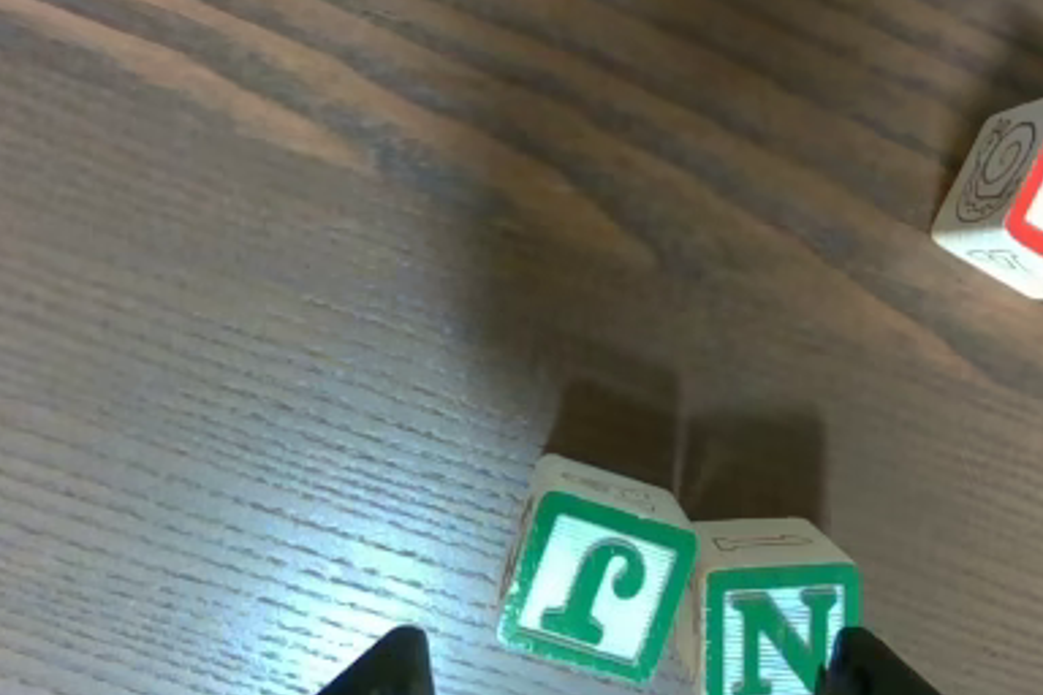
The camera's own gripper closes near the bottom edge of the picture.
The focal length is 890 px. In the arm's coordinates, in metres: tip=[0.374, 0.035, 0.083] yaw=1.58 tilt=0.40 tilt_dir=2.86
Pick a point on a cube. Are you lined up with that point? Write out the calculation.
Cube: at (598, 568)
Spot straight below the gripper: (571, 533)
Offset right in the picture ≈ 0.005 m
Offset up in the picture ≈ -0.006 m
Picture right, in the arm's axes = (cos(yaw), sin(yaw)) = (cos(1.58), sin(1.58)) = (-0.009, 1.000)
Picture up, in the arm's axes = (-sin(yaw), cos(yaw)) = (-1.000, -0.009)
Move = offset right * picture right + offset up * picture up = 0.005 * (-0.009, 1.000) + (-0.006) * (-1.000, -0.009) = (0.006, 0.005) m
Target = tip + move = (0.374, 0.035) + (0.006, 0.005) = (0.380, 0.040) m
Distance to move = sqrt(0.006^2 + 0.005^2) = 0.008 m
Lined up (within 0.02 m)? 0.008 < 0.02, so yes
